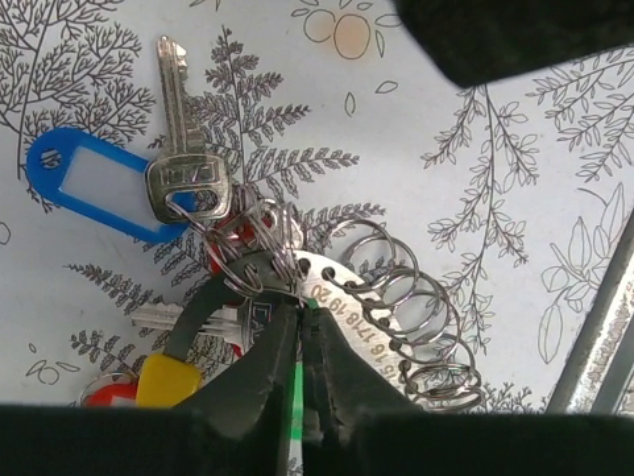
> Give me the range from the camera to the spot at pixel (226,70). Use centimetres.
15.0cm, roughly.
> Is it more than 30cm from the camera to the spot at pixel (124,170)? Answer yes or no.
No.
> What is the distance between the camera and the spot at pixel (194,34)? Use centimetres.
Roughly 14.8cm from the viewpoint.
> Depth to the spot at pixel (454,183), please. Use centimetres.
Close to 16.2cm.
> Say how far the spot at pixel (542,89) is from the spot at pixel (262,181). Use centimetres.
Just about 9.2cm.
